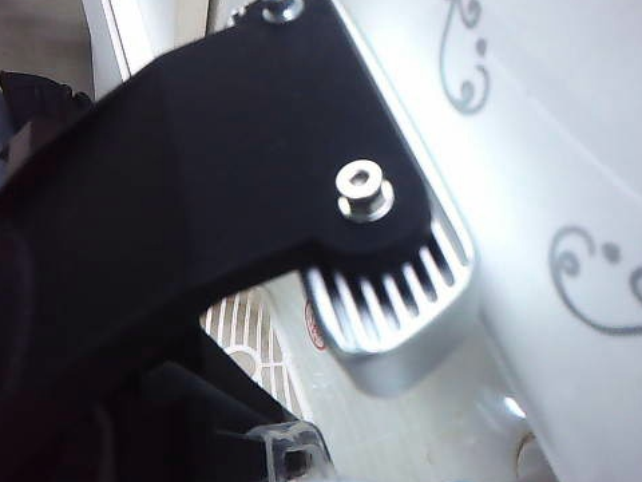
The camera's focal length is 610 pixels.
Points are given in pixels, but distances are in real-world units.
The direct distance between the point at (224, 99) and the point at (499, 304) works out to 5.6 centimetres.
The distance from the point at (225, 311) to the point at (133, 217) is 26.3 centimetres.
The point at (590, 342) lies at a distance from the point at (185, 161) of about 6.4 centimetres.
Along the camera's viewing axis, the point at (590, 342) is 8.6 centimetres out.
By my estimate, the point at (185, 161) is 8.9 centimetres from the camera.
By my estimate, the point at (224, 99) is 9.2 centimetres from the camera.
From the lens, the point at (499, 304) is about 10.3 centimetres away.
